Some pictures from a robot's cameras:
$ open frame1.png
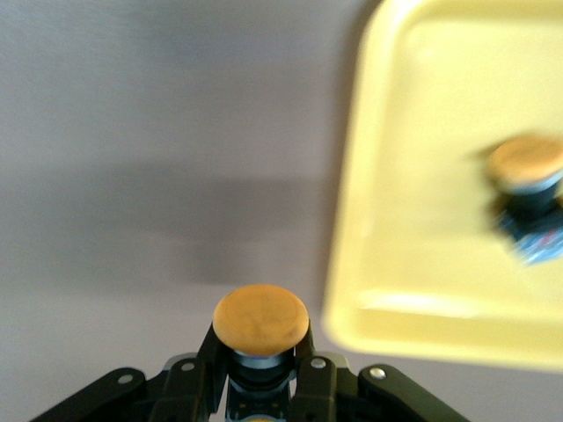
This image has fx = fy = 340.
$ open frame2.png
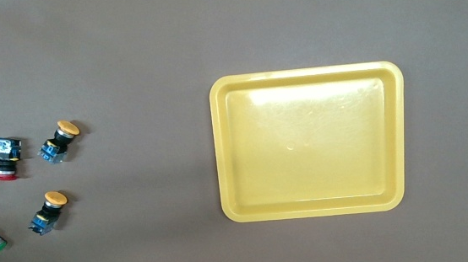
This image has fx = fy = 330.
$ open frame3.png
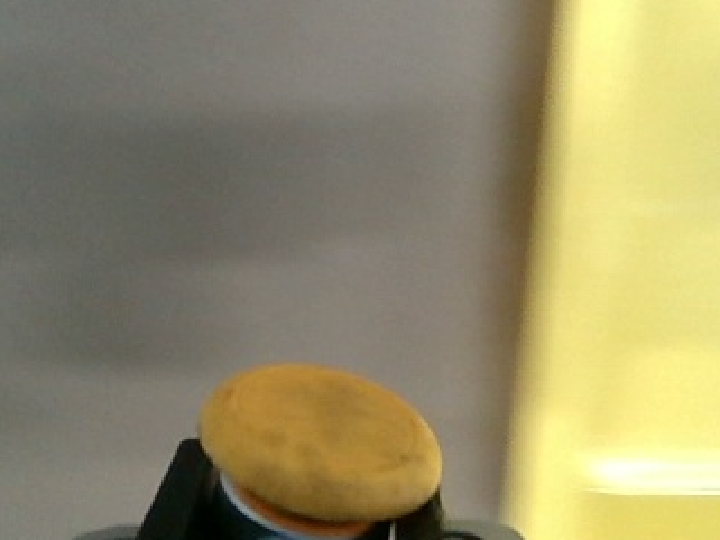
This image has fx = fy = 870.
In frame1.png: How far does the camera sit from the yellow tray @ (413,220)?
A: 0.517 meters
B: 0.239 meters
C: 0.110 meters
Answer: B
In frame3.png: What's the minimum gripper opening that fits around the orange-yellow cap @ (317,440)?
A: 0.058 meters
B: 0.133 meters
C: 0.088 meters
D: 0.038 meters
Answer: D
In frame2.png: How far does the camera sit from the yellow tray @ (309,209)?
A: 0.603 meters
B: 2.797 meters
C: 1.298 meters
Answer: A
